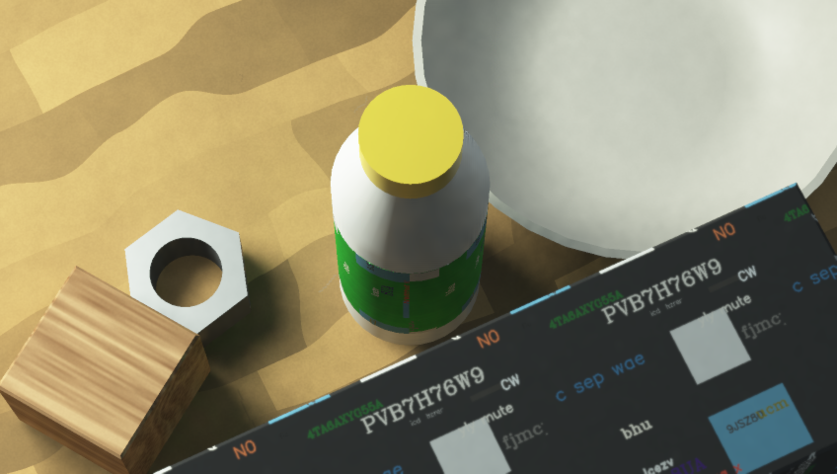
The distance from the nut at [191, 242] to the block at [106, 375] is 6.7 cm.
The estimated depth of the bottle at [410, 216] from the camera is 66.5 cm.
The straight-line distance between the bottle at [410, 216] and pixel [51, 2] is 21.0 cm.
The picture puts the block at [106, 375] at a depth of 72.3 cm.
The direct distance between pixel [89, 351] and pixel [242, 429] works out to 6.7 cm.
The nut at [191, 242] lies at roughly 77.0 cm from the camera.
